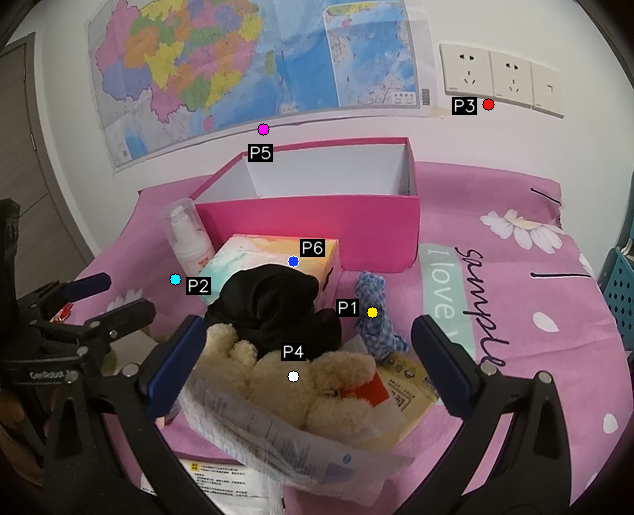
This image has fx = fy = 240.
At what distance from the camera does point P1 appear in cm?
Measured from the camera, point P1 is 16 centimetres away.
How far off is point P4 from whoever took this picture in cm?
In camera coordinates, point P4 has a depth of 13 centimetres.
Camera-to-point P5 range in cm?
The estimated depth of point P5 from the camera is 42 centimetres.
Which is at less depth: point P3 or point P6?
Between point P3 and point P6, the one that comes first in depth is point P6.
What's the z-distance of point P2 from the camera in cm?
Seen from the camera, point P2 lies at a depth of 31 centimetres.
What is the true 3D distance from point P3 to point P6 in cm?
Point P6 lies at a distance from point P3 of about 39 centimetres.
